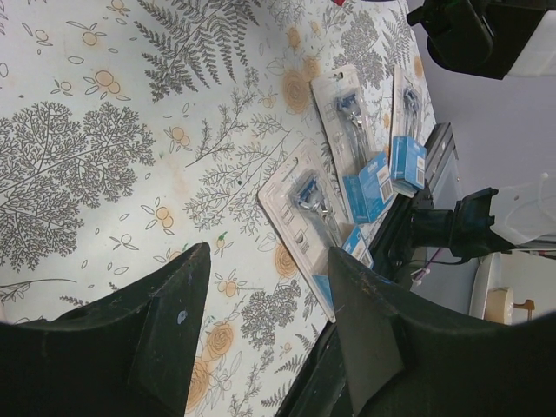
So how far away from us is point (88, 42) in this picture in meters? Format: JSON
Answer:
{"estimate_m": 0.210}
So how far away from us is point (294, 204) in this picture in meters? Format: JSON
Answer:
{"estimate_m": 0.345}
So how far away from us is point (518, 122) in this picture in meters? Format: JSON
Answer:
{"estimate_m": 0.642}
